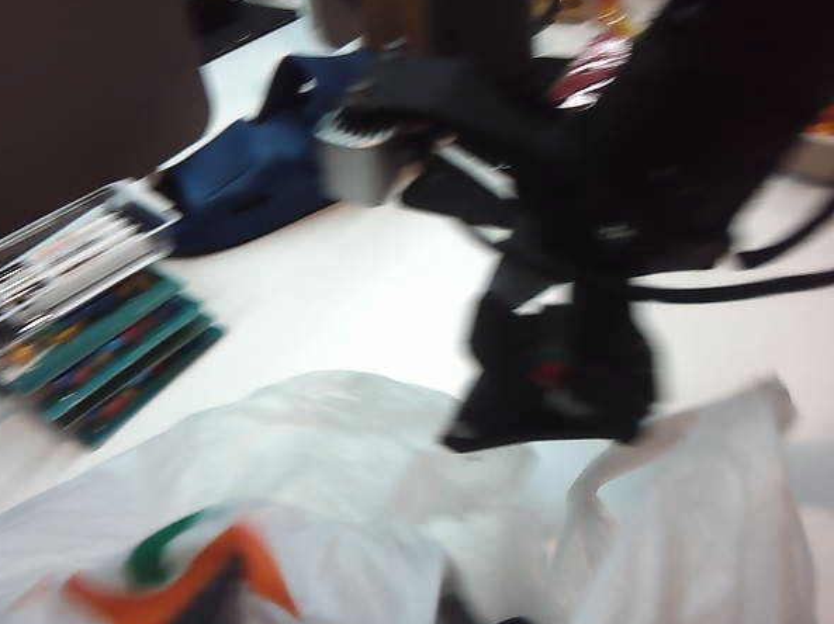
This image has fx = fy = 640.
* **the bag at x=356, y=492 depth along approach from the fingertips:** 21.2 cm
